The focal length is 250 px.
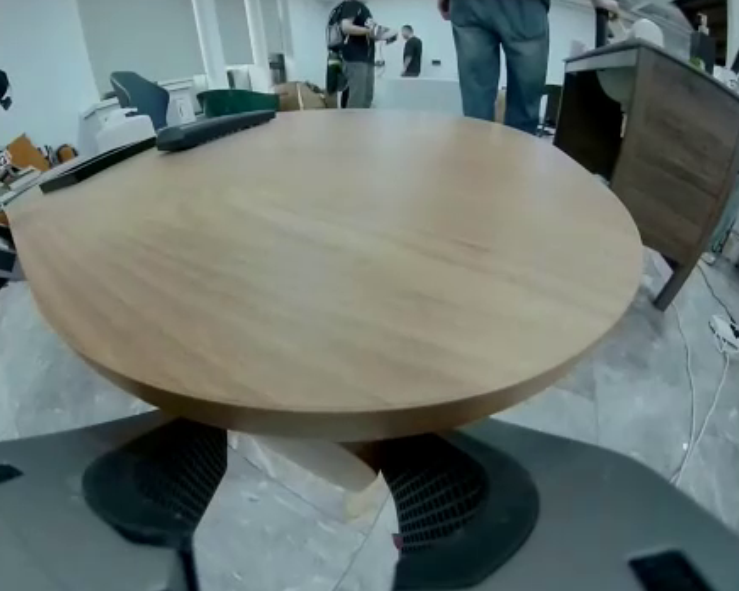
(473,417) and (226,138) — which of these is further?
(226,138)

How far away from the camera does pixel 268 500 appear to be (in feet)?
1.09

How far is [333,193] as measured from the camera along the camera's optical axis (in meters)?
0.09

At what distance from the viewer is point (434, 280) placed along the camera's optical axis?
2.17 inches

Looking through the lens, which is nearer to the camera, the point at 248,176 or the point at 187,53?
the point at 248,176

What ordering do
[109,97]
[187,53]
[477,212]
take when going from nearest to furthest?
[477,212]
[109,97]
[187,53]

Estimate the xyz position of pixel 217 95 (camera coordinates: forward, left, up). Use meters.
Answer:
(1.954, 1.514, 2.194)

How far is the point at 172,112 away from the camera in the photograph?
1507 millimetres

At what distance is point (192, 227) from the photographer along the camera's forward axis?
0.07 m

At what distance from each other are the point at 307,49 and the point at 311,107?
1.67m

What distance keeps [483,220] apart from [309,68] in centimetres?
570.2

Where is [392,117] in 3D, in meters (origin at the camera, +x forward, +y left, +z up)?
(0.277, -0.038, 0.214)

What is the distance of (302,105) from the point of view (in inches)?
122.03

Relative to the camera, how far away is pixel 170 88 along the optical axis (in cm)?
143.8

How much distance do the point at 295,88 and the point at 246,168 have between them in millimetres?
4083

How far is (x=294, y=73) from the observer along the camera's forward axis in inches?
141.25

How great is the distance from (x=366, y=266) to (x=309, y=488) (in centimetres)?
45.1

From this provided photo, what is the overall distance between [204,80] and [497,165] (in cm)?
405.6

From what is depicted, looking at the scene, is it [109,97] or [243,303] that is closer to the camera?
[243,303]

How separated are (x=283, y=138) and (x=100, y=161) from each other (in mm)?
244

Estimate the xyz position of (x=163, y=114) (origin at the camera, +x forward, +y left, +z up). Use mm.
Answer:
(946, 1127, 1068)

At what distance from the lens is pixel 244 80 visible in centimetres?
283.7

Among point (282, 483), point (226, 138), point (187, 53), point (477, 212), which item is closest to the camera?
point (477, 212)
